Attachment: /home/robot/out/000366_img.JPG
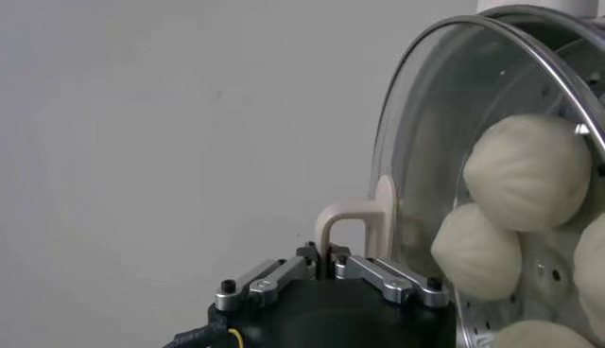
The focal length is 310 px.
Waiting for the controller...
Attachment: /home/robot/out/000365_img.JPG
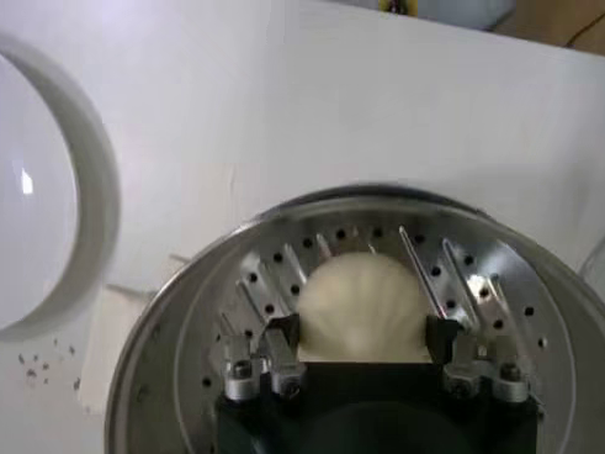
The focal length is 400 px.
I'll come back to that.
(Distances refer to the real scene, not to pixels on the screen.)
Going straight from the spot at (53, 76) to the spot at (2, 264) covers 208 mm.
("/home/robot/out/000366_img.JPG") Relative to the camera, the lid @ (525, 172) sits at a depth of 181 mm.
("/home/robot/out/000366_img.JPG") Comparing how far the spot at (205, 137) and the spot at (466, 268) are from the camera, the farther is the spot at (205, 137).
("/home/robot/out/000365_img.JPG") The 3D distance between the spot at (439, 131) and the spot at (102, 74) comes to 337 mm.
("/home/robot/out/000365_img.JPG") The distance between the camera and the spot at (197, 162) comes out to 421 mm.
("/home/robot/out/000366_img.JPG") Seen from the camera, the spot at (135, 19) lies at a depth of 501 mm.
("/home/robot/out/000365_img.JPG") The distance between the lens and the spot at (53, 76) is 426 mm.
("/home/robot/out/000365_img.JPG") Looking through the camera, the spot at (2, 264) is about 465 mm away.
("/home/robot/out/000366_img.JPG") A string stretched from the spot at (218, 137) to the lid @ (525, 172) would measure 426 mm.
